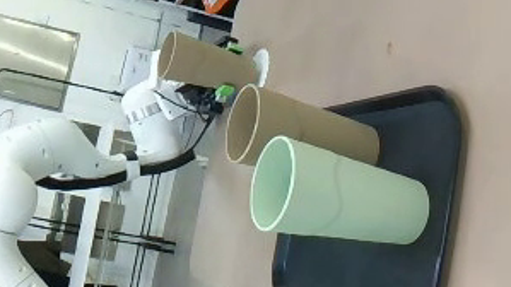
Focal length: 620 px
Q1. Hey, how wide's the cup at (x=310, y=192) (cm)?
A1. 7.1 cm

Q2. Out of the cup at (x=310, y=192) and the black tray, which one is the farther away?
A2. The black tray

